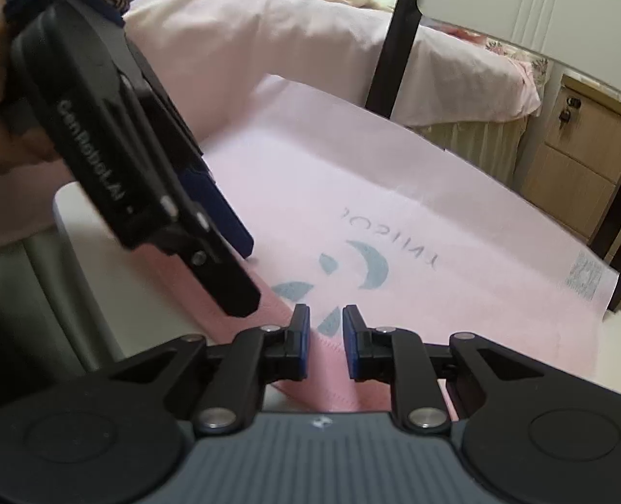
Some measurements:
the pink shopping bag @ <415, 238> depth from viewpoint: 241 mm
est. distance the pink shopping bag @ <415, 238> to the spot at <598, 311>: 157 mm
depth of the spot at <209, 49>: 298 mm
range to the spot at <314, 159>: 298 mm
range to the spot at <440, 86>: 544 mm
the spot at <598, 311> range from camera: 203 mm
